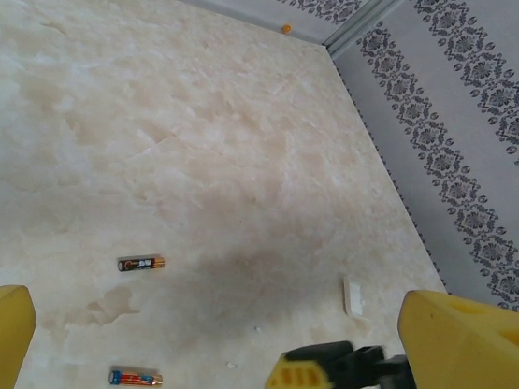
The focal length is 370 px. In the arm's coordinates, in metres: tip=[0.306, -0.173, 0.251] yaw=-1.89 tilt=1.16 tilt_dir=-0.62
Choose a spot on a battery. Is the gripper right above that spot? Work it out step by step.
Battery: at (119, 377)
Spot straight below the gripper: (21, 381)
Offset right in the image ≈ 0.069 m
Offset up in the image ≈ 0.006 m
Image right, in the arm's axes = (cos(yaw), sin(yaw)) = (cos(-1.89), sin(-1.89)) = (-0.314, -0.949)
Image up, in the arm's axes = (-sin(yaw), cos(yaw)) = (0.949, -0.314)
Move = offset right × image right + offset up × image up = 0.069 × (-0.314, -0.949) + 0.006 × (0.949, -0.314) = (-0.016, -0.067) m
New position = tip + move = (0.306, -0.173) + (-0.016, -0.067) = (0.290, -0.240) m
Length of the move = √((-0.016)² + (-0.067)²) = 0.069 m
Lined up (within 0.02 m)? 0.069 ≥ 0.02, so no
